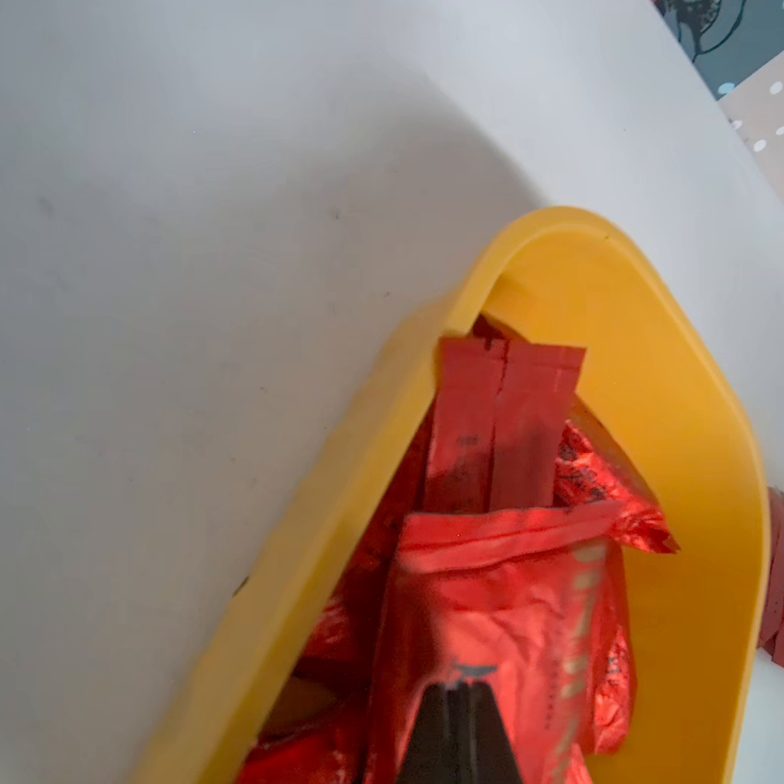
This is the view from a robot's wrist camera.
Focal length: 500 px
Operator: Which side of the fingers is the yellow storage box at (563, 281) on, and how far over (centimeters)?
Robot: 3.2 cm right.
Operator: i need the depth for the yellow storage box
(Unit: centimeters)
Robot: 15.3 cm.
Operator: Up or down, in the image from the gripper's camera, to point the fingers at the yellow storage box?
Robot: Up.
